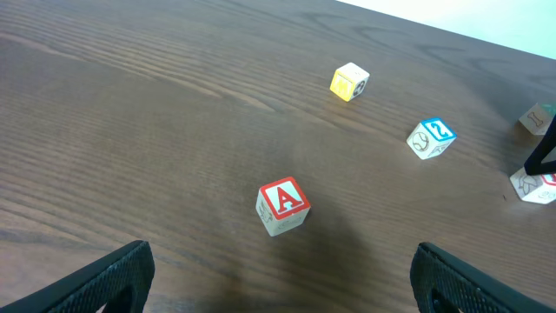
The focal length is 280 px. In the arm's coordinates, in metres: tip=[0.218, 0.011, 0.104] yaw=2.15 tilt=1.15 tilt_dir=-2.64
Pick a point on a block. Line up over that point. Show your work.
Block: pixel (282, 207)
Going straight down, the gripper lands: below the picture
Gap right in the picture ≈ 0.018 m
Gap up in the picture ≈ 0.067 m
Picture right, in the arm's axes = (cos(yaw), sin(yaw)) = (cos(2.15), sin(2.15)) = (-0.547, 0.837)
Picture up, in the arm's axes = (-sin(yaw), cos(yaw)) = (-0.837, -0.547)
Move = gap right × picture right + gap up × picture up = 0.018 × (-0.547, 0.837) + 0.067 × (-0.837, -0.547) = (-0.066, -0.022) m
New position = tip + move = (0.218, 0.011) + (-0.066, -0.022) = (0.152, -0.011) m
Length of the move = √((-0.066)² + (-0.022)²) = 0.070 m
Lined up before the move (within 0.02 m)? 0.070 ≥ 0.02, so no
